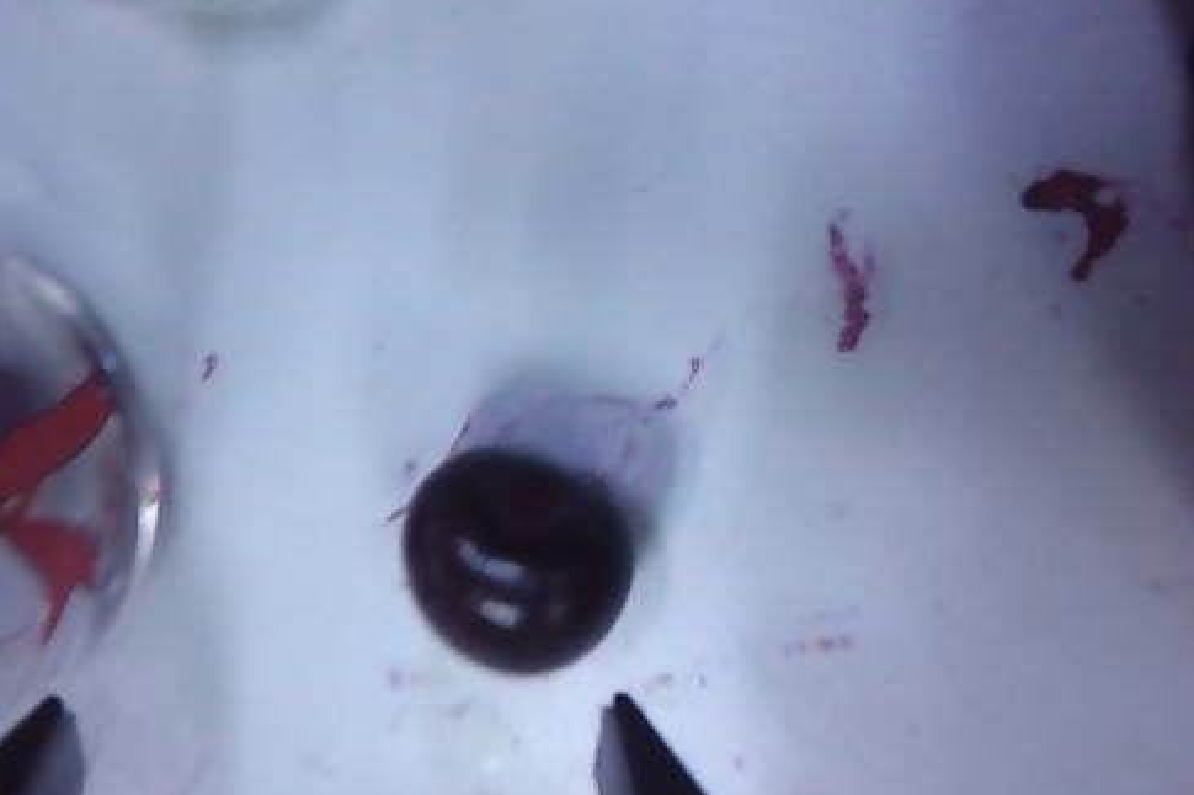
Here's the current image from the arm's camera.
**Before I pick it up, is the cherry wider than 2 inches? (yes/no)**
No.

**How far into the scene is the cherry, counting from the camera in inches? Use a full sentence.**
The cherry appears at a camera distance of 5.1 inches.

